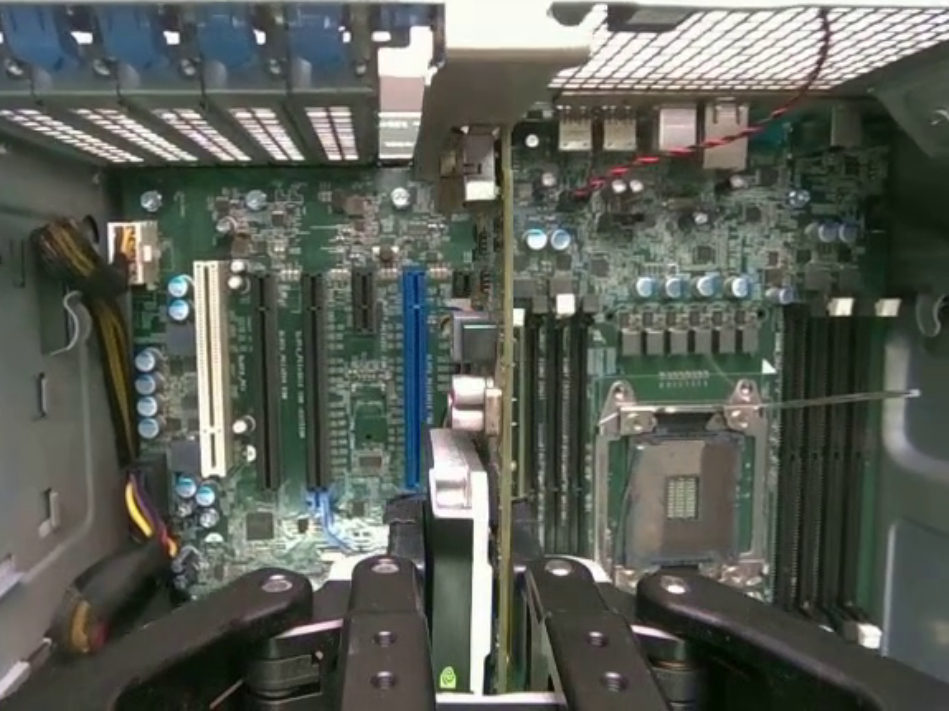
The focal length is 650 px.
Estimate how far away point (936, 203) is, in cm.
25.6
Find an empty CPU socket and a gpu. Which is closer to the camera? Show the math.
Empty CPU socket: pixel (682, 489), depth ≈ 28.2 cm
Gpu: pixel (472, 466), depth ≈ 13.7 cm
Comparison: 13.7 < 28.2
Closer: gpu
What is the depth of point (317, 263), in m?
0.267
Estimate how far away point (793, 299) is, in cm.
27.5
